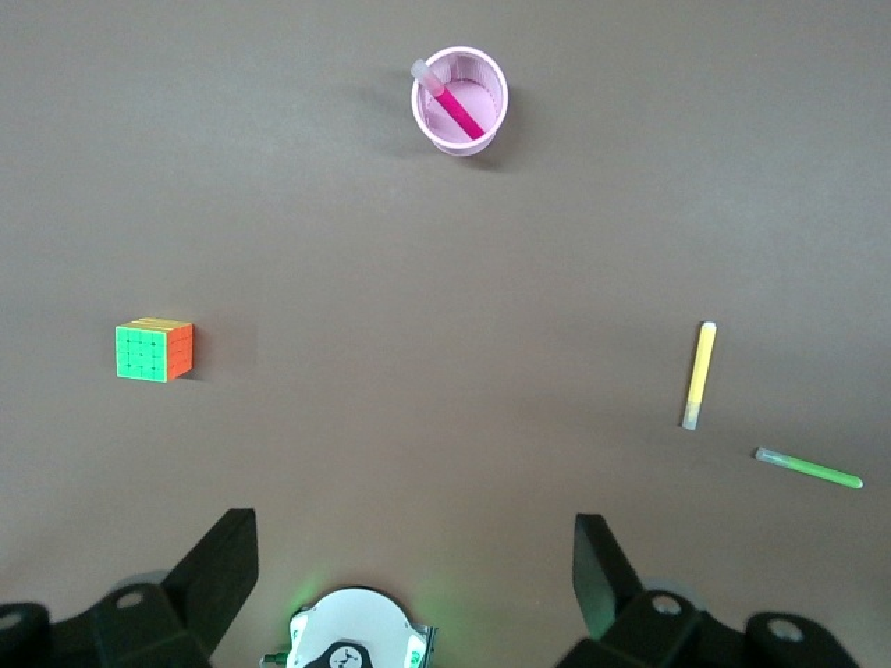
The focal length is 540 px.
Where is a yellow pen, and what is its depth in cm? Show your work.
Location: (706, 333)
Edges: (688, 429), (710, 321)
Span in the image = √((710 - 688)² + (429 - 321)²) = 110 px
True span ≈ 13.3 cm
Distance = focal length × true span / span in the image = 540 × 13.3 / 110 = 65.3 cm
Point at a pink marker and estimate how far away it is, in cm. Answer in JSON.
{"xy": [428, 80], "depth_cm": 49.0}
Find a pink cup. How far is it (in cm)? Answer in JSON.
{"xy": [471, 75], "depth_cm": 56.1}
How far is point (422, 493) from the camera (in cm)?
69.6
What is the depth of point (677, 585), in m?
0.708
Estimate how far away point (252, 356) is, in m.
0.666
